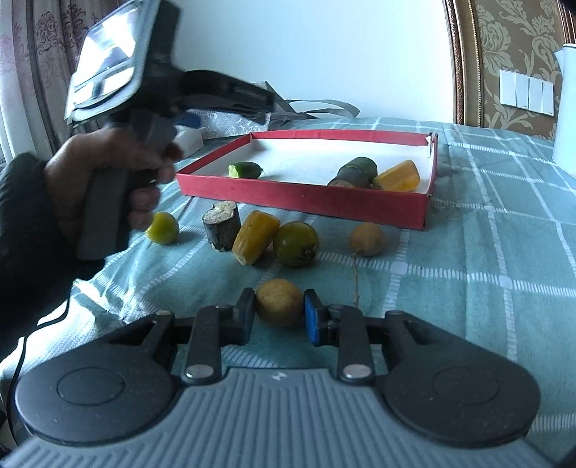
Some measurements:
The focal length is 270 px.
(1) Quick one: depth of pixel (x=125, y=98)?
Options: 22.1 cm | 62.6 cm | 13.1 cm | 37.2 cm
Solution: 13.1 cm
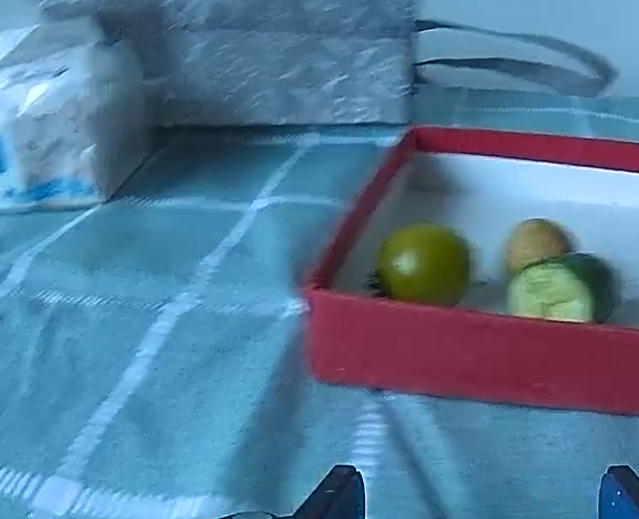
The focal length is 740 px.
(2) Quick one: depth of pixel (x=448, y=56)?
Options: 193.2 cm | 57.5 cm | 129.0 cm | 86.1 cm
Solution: 57.5 cm
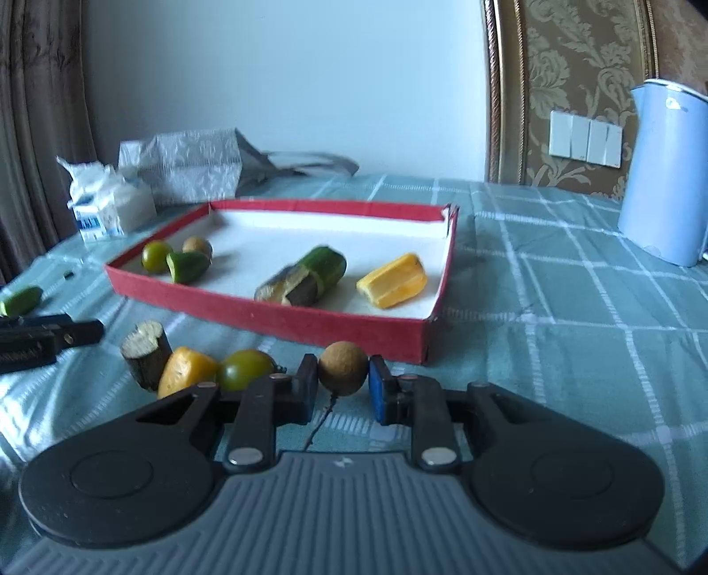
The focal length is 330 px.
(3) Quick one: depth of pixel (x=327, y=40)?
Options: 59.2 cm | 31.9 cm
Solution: 59.2 cm
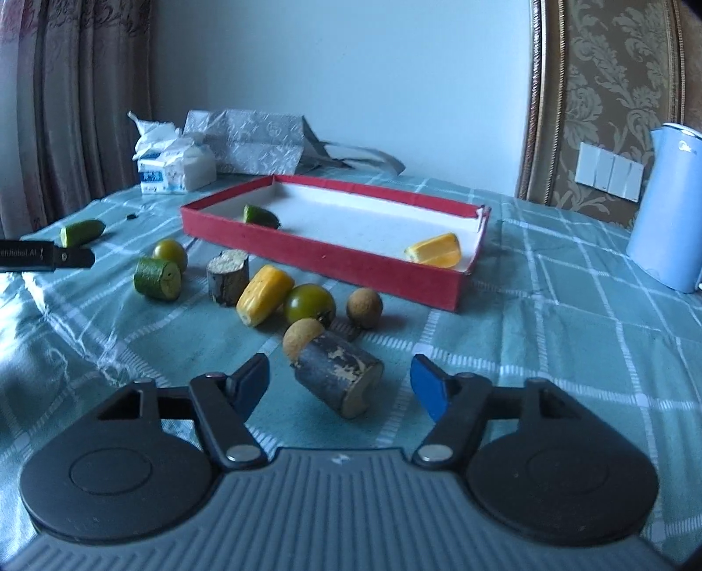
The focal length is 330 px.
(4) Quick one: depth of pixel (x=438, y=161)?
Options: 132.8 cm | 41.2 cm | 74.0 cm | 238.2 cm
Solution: 74.0 cm
